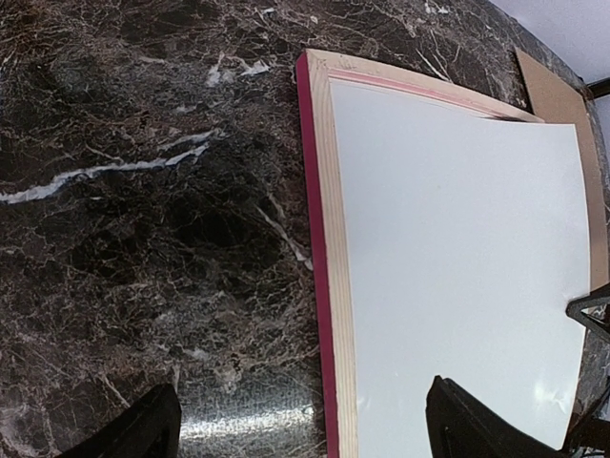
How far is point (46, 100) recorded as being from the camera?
0.476 ft

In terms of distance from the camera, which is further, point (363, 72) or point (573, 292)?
point (573, 292)

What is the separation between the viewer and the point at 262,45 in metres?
0.199

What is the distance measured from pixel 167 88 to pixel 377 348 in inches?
8.61

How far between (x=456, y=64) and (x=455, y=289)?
22.2cm

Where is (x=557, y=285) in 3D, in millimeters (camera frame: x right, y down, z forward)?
(296, 63, 287)

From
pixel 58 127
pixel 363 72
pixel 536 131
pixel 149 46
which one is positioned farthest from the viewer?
pixel 536 131

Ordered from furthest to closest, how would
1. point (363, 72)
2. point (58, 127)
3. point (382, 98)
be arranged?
point (382, 98), point (363, 72), point (58, 127)

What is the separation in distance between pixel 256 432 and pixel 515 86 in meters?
0.456

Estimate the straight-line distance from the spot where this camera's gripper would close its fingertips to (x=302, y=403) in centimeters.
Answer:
11.5

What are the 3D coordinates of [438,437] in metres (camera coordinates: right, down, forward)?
(0.044, 0.063, 0.080)

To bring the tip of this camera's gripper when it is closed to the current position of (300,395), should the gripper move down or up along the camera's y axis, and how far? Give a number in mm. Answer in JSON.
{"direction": "down", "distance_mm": 52}

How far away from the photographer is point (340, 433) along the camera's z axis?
17.9 cm

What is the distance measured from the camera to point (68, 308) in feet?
0.477

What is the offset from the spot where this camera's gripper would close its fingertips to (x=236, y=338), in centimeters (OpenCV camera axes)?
(-3.7, 0.8, 8.8)

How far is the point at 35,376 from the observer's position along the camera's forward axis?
0.133 m

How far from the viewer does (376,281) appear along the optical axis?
216mm

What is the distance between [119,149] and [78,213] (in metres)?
0.043

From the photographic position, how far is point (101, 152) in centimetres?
15.8

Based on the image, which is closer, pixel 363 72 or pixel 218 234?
pixel 218 234

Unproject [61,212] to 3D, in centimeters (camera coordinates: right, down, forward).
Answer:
(-13.0, -1.0, 14.8)

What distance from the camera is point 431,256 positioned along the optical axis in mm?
237

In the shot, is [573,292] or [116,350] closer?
[116,350]

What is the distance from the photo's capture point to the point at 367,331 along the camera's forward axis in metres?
0.211

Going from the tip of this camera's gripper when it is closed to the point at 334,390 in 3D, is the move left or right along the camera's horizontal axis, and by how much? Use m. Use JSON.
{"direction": "right", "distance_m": 0.020}

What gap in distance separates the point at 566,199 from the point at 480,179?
161 mm

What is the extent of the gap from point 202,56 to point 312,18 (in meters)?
0.095
